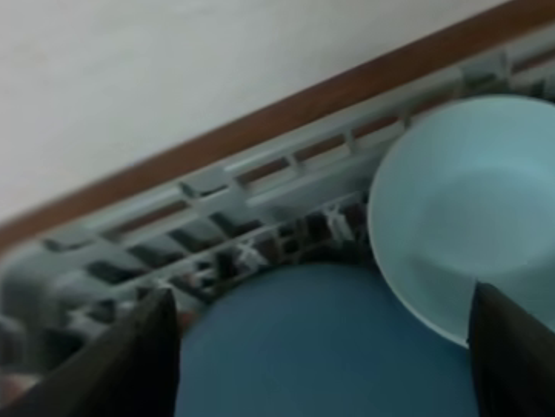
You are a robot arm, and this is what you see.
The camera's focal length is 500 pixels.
[request] For alignment with the blue dish at (512, 208), is a left correction of the hand required?
[reply] No
[request] the depth at the blue dish at (512, 208)?
[reply] Depth: 25.8 centimeters.
